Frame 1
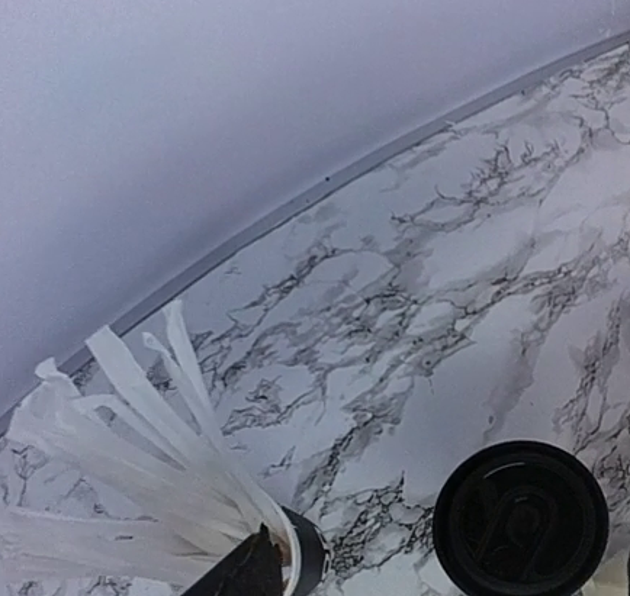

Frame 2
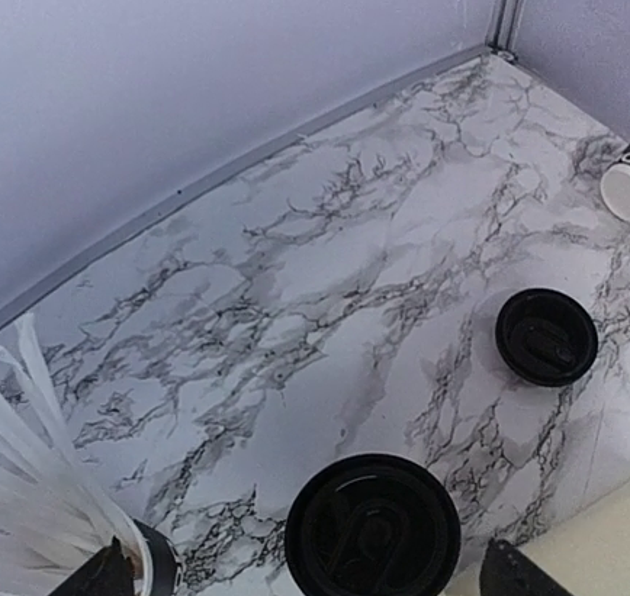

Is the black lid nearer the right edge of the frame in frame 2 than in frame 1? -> no
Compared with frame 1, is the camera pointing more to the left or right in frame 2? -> right
